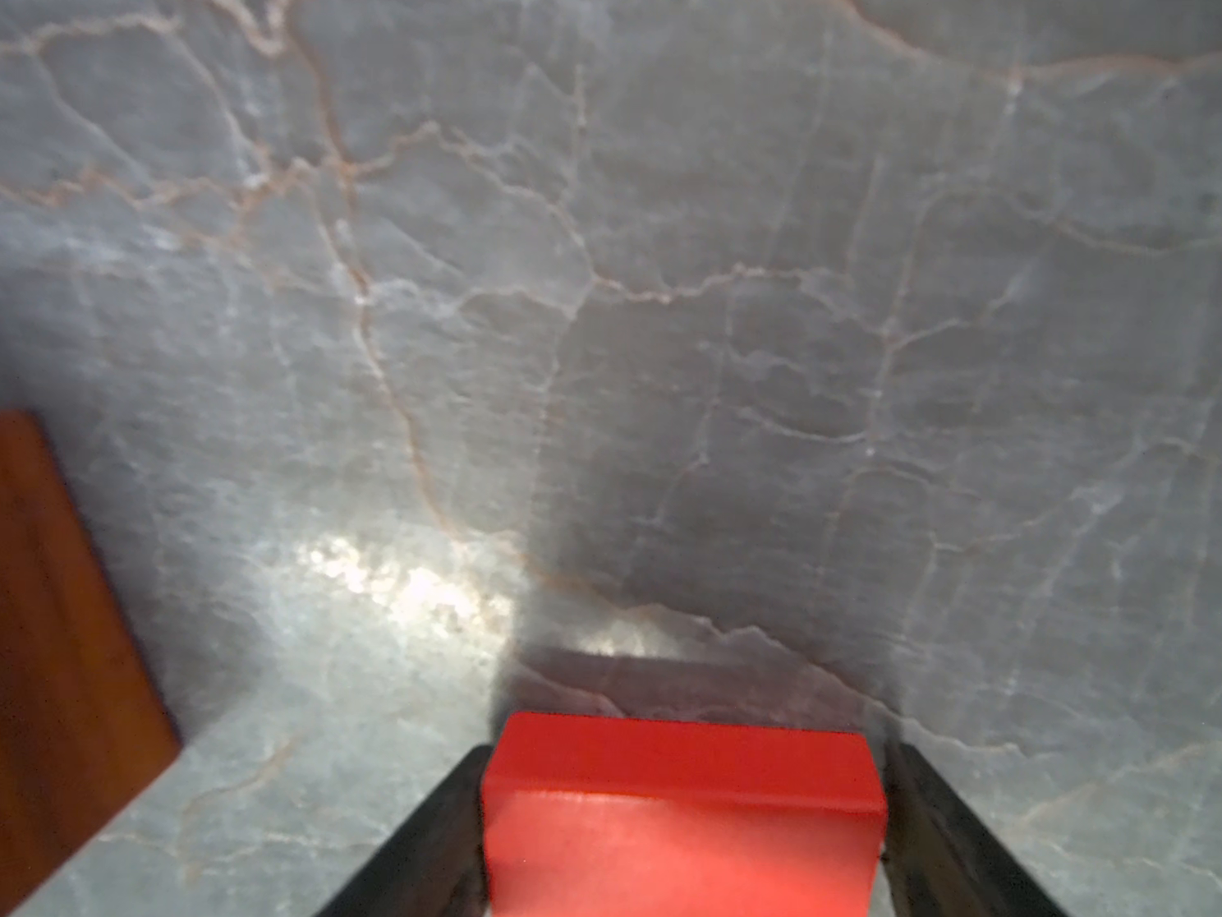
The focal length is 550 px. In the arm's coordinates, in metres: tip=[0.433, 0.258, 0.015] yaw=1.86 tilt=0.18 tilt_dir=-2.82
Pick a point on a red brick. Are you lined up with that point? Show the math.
Red brick: pixel (683, 833)
Going straight down, the gripper lands at: (685, 787)
Offset right in the picture: about 0.000 m
Offset up in the picture: about 0.006 m (measured parallel to the ground, though from here the point appears below the landing spot)
Picture right, in the arm's axes = (cos(yaw), sin(yaw)) = (cos(1.86), sin(1.86)) = (-0.285, 0.958)
Picture up, in the arm's axes = (-sin(yaw), cos(yaw)) = (-0.958, -0.285)
Move = offset right * picture right + offset up * picture up = 0.000 * (-0.285, 0.958) + 0.006 * (-0.958, -0.285) = (-0.006, -0.002) m
New position = tip + move = (0.433, 0.258) + (-0.006, -0.002) = (0.427, 0.256) m
Length of the move = sqrt((-0.006)^2 + (-0.002)^2) = 0.006 m
Lined up (within 0.02 m)? 0.006 < 0.02, so yes
